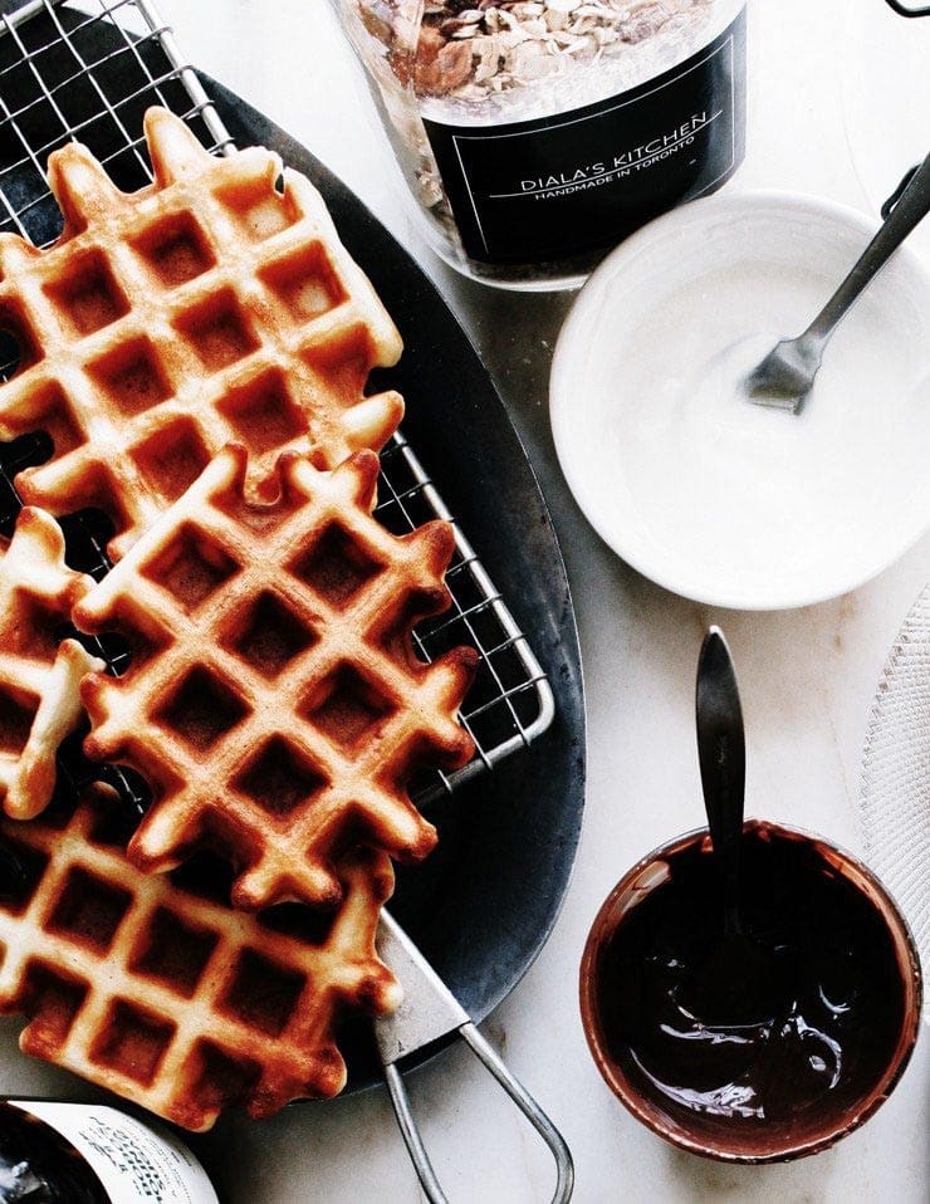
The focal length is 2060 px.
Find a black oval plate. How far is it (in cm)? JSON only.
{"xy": [520, 554], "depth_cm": 61.1}
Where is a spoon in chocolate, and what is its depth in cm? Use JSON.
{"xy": [724, 801], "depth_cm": 54.0}
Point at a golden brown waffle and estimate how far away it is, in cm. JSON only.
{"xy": [278, 678], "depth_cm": 54.6}
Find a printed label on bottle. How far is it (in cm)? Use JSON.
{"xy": [597, 162], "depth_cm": 55.9}
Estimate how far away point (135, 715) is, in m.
0.538
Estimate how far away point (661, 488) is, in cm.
61.6
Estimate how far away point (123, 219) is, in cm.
57.3
